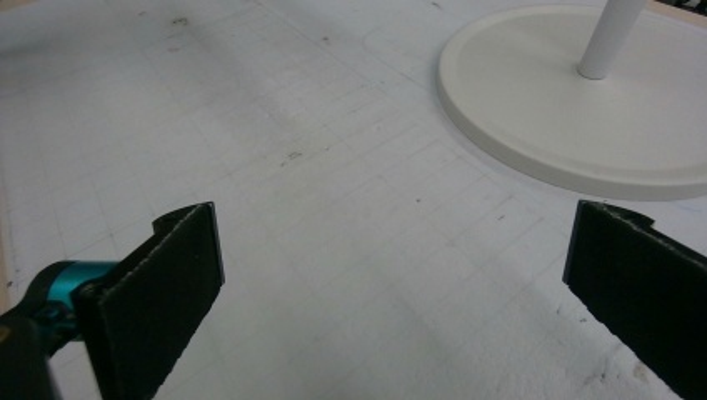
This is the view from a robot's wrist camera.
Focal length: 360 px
The spot at (602, 142) is it farther from camera than the spot at (681, 339)? (yes/no)
Yes.
Does the spot at (497, 255) sit beyond the 35 cm mark from the camera? (yes/no)
No.
How distant is the spot at (507, 339) from the spot at (681, 339), in centimeters?
Somewhere around 9.5 cm.
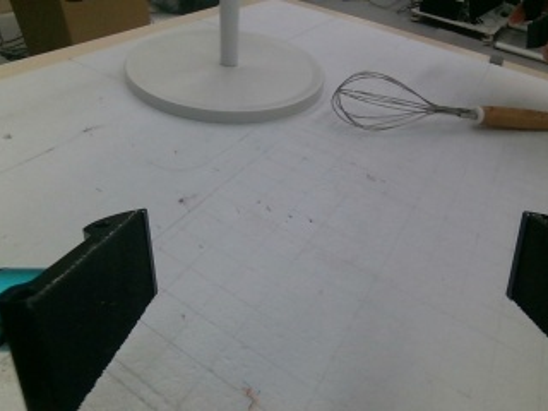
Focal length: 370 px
The spot at (182, 95) is it farther from camera than the spot at (184, 225)? (yes/no)
Yes.
Does the spot at (495, 303) sit beyond the 40 cm mark from the camera? (yes/no)
No.
How distant is the spot at (252, 107) from the spot at (495, 303), in centimeters?
Somewhere around 24.7 cm.
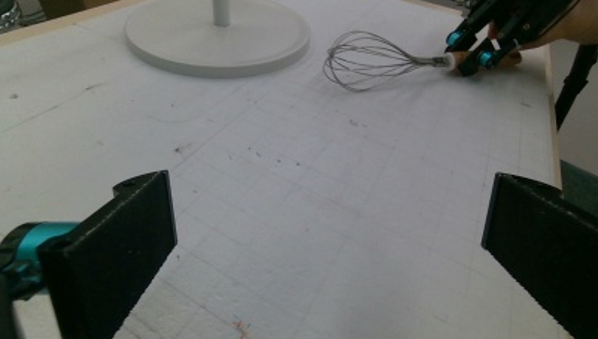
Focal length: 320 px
The spot at (242, 288) is it farther from camera than the spot at (549, 85)? (yes/no)
No.
Does the spot at (445, 154) sit beyond the 60 cm mark from the camera? (yes/no)
No.
How distant is the spot at (242, 288) from the spot at (96, 117), in centimeters?
Somewhere around 18.7 cm.
